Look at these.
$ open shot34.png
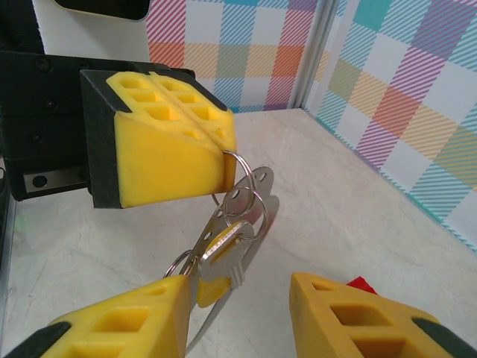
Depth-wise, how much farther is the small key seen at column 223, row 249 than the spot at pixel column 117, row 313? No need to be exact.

1 inch

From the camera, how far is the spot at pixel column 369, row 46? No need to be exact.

27 inches

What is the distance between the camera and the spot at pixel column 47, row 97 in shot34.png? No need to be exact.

5 inches

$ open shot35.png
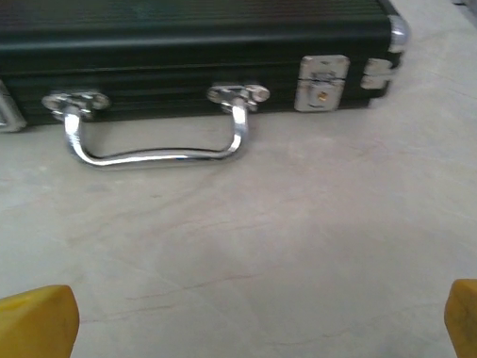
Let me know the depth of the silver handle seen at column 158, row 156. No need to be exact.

9 inches

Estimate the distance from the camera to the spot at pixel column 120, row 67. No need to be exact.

8 inches

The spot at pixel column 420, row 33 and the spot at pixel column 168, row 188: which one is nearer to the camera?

the spot at pixel column 168, row 188

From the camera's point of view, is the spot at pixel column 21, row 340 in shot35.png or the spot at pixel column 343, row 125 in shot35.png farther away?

the spot at pixel column 343, row 125 in shot35.png

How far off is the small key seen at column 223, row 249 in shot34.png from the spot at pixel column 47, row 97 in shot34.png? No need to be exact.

4 inches

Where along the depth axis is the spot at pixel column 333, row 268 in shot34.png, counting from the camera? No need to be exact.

18 inches

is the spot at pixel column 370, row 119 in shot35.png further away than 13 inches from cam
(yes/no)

no

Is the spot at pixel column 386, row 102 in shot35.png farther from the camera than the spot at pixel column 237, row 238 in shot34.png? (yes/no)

yes

